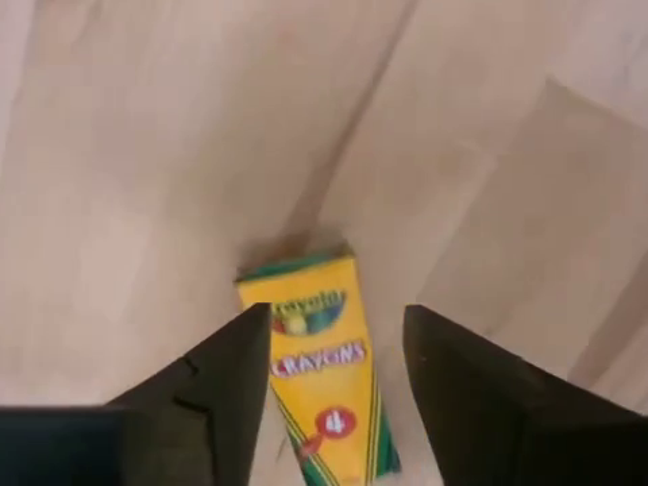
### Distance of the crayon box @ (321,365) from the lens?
0.142 m

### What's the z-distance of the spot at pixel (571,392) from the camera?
0.066 m

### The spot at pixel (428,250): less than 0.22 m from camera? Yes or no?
Yes

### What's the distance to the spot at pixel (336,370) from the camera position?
0.144 m

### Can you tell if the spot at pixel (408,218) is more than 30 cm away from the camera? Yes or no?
No

